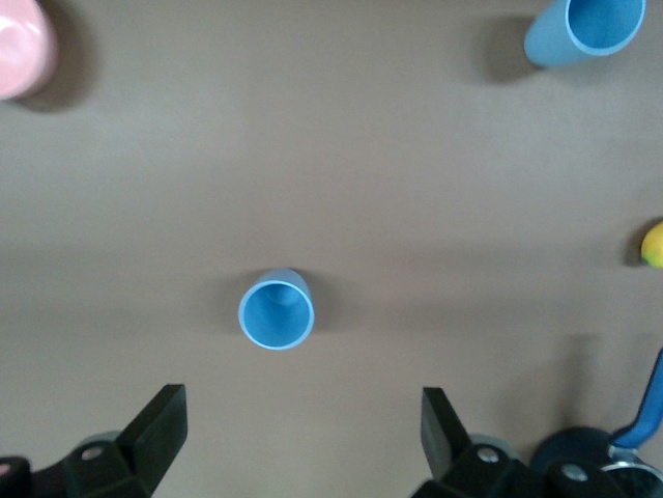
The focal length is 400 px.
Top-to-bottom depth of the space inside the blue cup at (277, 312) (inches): 4.0
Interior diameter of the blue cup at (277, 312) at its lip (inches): 2.9
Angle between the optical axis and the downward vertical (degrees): 12
